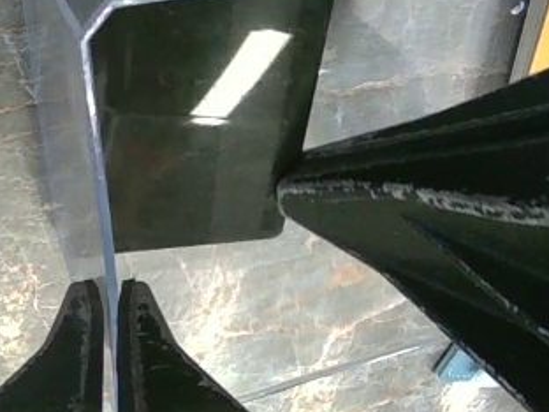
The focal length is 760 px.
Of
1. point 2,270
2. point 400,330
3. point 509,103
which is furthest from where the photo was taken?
point 400,330

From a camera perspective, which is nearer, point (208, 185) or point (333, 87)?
point (208, 185)

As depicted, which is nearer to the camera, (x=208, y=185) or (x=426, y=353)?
(x=208, y=185)

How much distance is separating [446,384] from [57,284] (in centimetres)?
18.1

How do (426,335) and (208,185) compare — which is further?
(426,335)

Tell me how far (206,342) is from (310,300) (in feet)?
0.12

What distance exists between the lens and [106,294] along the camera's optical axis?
0.13 m

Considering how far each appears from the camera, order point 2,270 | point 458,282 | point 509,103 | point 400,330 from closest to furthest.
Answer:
point 509,103 < point 458,282 < point 2,270 < point 400,330

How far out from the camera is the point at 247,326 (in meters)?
0.25

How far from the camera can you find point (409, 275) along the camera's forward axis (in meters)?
0.17

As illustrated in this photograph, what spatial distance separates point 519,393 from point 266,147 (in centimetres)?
7.0

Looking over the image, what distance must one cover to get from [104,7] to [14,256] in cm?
10.2

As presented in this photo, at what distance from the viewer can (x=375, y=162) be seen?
158 mm

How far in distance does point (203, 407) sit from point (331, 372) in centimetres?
20.5

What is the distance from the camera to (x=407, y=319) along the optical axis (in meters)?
0.29

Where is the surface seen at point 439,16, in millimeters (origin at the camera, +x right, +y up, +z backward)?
(41, 49, -208)

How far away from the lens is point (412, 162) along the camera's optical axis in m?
0.15

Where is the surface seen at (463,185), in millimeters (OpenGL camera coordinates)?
(31, 3, -137)

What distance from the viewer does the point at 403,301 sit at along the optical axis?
280 millimetres

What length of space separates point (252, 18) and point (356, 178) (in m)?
0.04

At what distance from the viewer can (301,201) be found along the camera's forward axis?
0.17 metres

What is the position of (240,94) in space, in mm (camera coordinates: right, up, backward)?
(-7, 23, -156)

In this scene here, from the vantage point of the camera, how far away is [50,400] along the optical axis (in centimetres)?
8.5
